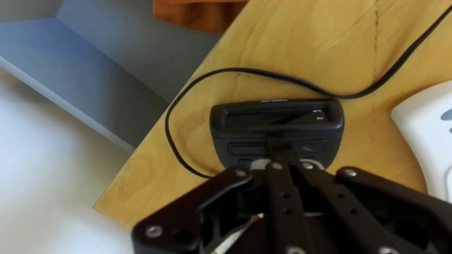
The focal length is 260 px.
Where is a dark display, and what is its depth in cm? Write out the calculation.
Pixel: (275, 118)
Edges: (225, 120), (326, 116)
Size in pixels = √((326 - 225)² + (120 - 116)²) = 101 px
Physical size ≈ 7.6 cm
Depth = focal length · physical size / size in pixels = 260 · 7.6 / 101 = 19.6 cm
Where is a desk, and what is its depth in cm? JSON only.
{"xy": [310, 42], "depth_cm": 19.0}
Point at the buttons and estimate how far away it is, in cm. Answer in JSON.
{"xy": [247, 149], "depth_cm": 19.3}
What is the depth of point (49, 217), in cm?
30.3
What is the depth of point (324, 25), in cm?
18.4
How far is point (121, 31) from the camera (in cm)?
42.5
